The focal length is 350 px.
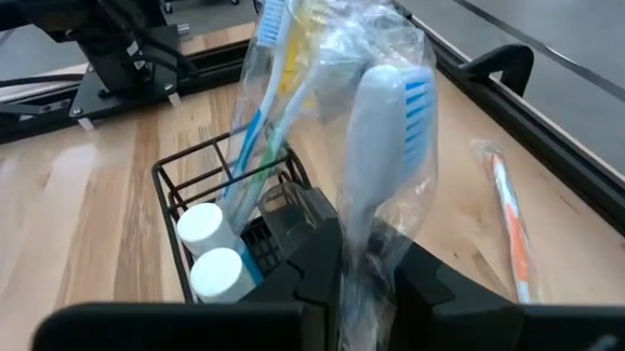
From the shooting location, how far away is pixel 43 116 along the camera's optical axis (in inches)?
16.46

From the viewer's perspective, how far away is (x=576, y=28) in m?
2.130

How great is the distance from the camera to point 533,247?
24.1cm

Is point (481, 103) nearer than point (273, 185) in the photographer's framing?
No

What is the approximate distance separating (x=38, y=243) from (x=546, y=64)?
7.636ft

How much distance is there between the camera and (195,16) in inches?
113.39

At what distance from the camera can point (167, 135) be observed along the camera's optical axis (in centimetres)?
39.6

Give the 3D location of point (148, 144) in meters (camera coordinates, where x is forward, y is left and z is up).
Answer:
(0.390, 0.181, 0.035)

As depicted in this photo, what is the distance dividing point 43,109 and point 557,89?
6.812 feet

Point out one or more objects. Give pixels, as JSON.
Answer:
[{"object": "wrapped toothbrush", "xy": [266, 95]}]

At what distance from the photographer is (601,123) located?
151.8 centimetres

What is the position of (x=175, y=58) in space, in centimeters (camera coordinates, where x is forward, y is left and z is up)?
(45.1, 17.6, 15.0)

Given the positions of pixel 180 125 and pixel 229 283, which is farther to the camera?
pixel 180 125

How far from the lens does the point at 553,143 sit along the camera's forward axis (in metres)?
0.288

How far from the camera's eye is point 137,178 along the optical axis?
0.352 metres

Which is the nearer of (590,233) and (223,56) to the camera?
(590,233)

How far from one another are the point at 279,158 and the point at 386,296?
12.2 cm

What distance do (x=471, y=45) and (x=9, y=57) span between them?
9.073 ft
